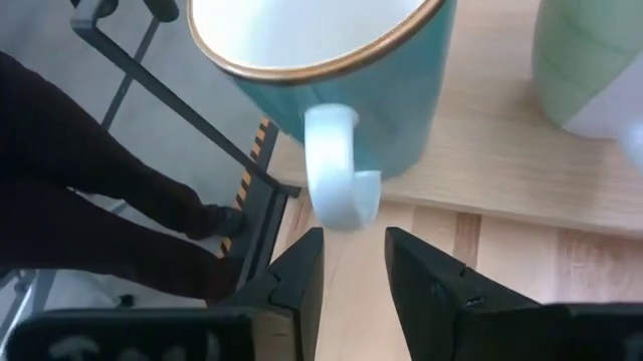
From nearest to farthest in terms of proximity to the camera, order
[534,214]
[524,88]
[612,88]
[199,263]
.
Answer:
1. [612,88]
2. [534,214]
3. [524,88]
4. [199,263]

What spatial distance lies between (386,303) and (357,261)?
0.111 ft

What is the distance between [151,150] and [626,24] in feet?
4.926

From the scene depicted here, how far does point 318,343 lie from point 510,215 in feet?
0.476

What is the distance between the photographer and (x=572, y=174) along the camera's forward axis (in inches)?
6.68

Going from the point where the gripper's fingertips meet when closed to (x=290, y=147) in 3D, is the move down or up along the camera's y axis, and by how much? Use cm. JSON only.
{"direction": "up", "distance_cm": 4.2}

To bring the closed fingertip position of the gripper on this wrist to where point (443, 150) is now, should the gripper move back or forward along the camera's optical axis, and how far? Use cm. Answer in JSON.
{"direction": "forward", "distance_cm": 8.4}

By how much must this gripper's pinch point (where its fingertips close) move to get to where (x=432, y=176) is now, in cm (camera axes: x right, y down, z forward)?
(5.4, -2.2, 8.0)

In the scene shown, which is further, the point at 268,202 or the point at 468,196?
the point at 268,202

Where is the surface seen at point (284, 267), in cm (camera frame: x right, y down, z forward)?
(-0.9, 2.0, 7.5)

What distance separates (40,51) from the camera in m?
1.914

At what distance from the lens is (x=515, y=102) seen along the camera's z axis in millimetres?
191

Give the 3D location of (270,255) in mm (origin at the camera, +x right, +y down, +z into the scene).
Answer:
(-40, 56, 251)

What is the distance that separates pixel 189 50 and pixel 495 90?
5.269 ft

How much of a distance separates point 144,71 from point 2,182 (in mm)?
569

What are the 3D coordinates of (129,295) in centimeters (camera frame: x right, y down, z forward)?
(-65.3, 38.3, 108.9)

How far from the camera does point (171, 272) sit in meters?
0.803

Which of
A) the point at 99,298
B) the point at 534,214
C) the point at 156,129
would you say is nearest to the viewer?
the point at 534,214

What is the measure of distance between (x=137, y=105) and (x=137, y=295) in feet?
2.855

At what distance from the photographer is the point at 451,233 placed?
0.714 ft

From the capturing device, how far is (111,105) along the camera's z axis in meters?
1.543

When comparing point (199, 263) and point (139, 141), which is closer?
point (199, 263)

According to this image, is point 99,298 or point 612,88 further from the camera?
point 99,298

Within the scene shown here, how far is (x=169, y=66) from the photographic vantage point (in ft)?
4.981

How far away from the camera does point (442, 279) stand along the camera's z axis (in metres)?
0.068

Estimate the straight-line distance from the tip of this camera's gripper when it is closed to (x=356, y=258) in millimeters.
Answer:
127

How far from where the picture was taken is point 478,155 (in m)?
0.186
